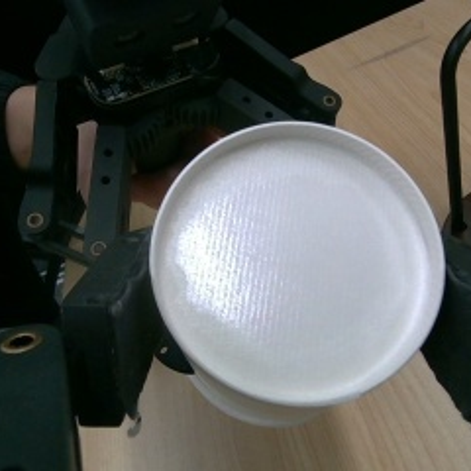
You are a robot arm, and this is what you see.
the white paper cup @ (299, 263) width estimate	5.3 centimetres.
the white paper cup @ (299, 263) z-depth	8.0 centimetres.
